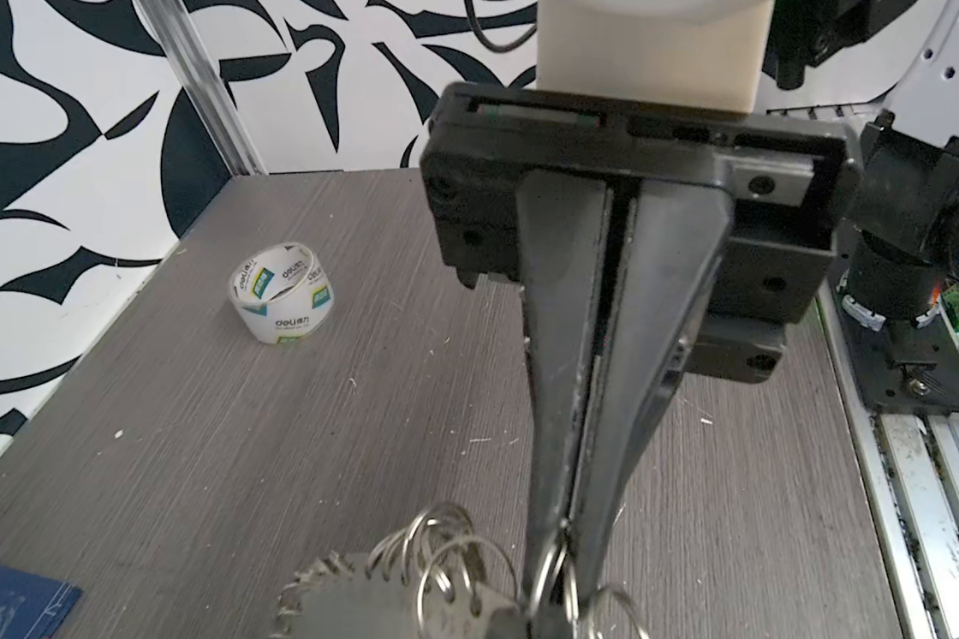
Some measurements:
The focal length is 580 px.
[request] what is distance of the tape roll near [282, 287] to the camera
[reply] 22 in or so.
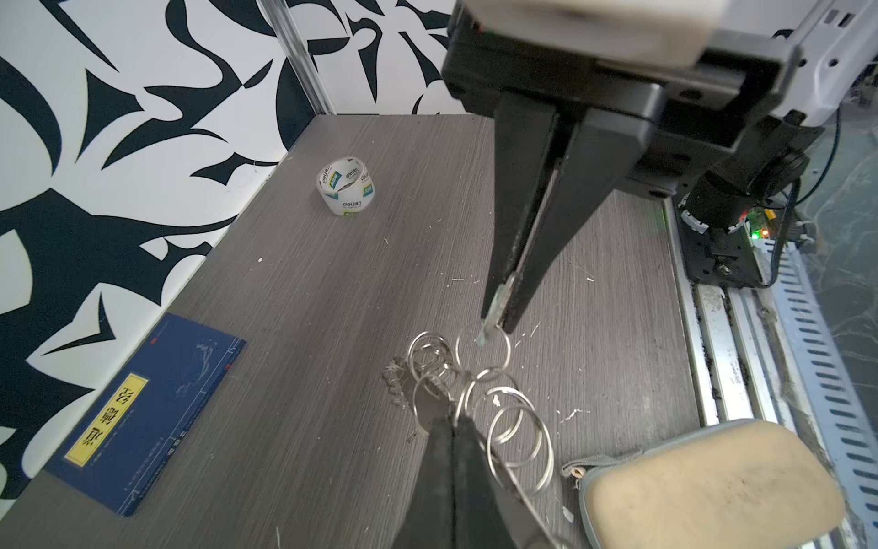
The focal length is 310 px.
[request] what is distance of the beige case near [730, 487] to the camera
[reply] 9 in or so.
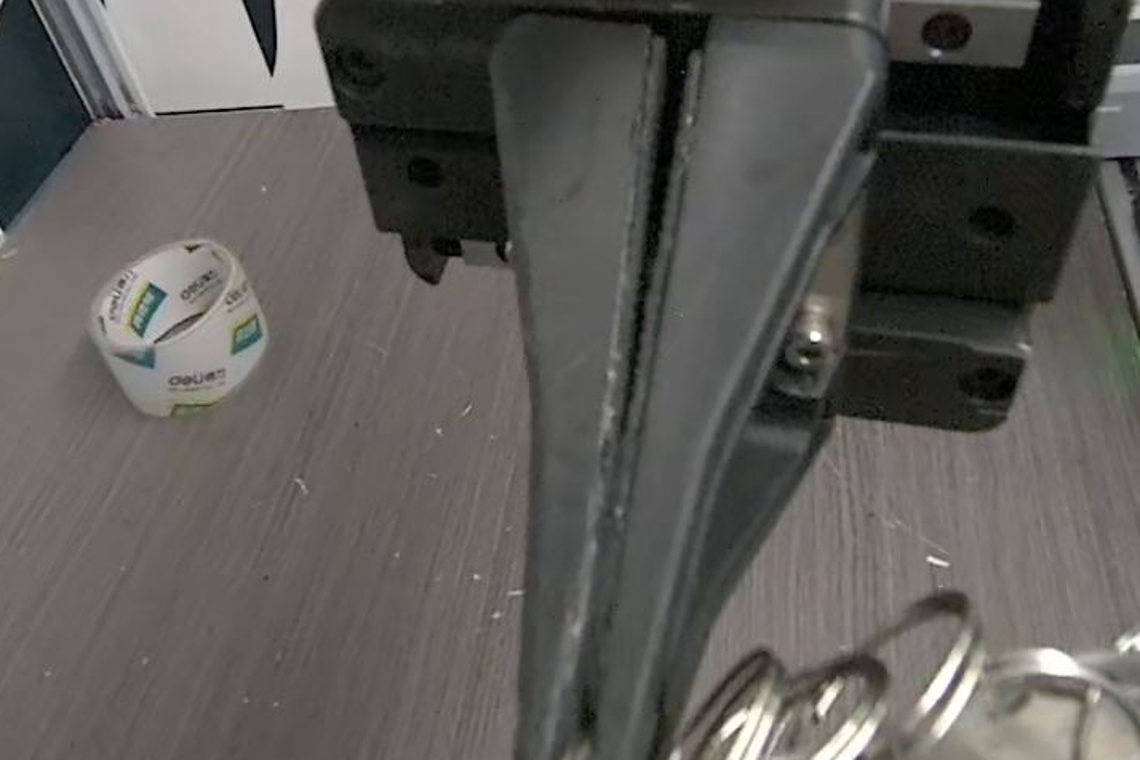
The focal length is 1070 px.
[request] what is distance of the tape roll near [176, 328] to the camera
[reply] 23 in or so.
